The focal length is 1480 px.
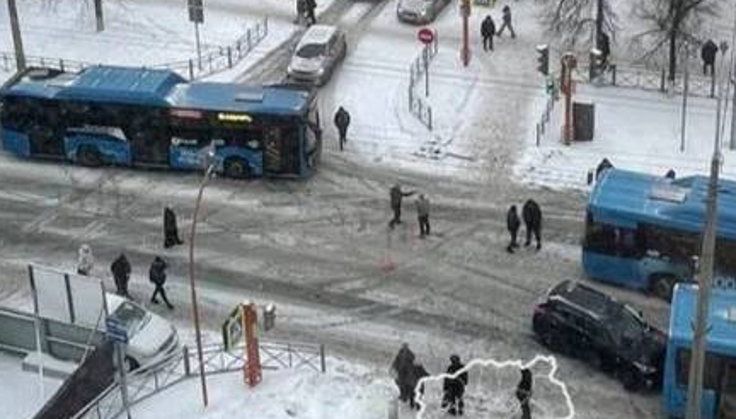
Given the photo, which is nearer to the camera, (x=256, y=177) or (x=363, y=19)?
(x=256, y=177)

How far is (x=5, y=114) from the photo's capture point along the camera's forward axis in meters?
37.7

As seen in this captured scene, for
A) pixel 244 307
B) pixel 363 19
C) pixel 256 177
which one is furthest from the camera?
pixel 363 19

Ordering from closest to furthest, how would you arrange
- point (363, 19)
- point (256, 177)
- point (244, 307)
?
1. point (244, 307)
2. point (256, 177)
3. point (363, 19)

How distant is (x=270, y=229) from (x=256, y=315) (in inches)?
189

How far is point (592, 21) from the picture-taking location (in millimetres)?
44321

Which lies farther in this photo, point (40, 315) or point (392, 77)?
point (392, 77)

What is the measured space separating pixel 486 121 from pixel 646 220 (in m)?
9.96

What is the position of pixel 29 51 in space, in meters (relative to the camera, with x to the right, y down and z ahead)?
(-10.35, -4.82, 45.24)

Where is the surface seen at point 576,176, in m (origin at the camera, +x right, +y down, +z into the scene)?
(5.14, -0.81, 36.53)

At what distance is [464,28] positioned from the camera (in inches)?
1692

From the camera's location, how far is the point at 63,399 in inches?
1010

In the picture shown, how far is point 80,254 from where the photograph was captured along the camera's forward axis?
32.1 metres

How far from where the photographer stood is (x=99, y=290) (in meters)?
28.6

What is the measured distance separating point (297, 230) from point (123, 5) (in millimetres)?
17146

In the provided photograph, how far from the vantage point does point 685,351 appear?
25.8 meters

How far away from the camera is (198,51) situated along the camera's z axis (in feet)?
145

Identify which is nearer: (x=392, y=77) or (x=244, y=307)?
(x=244, y=307)

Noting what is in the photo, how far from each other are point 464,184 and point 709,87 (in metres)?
9.63

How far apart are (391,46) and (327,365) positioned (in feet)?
58.6

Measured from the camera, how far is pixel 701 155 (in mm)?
37507

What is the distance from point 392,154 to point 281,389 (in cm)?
1184

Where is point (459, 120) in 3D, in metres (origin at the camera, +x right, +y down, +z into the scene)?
(2.43, -2.39, 39.66)
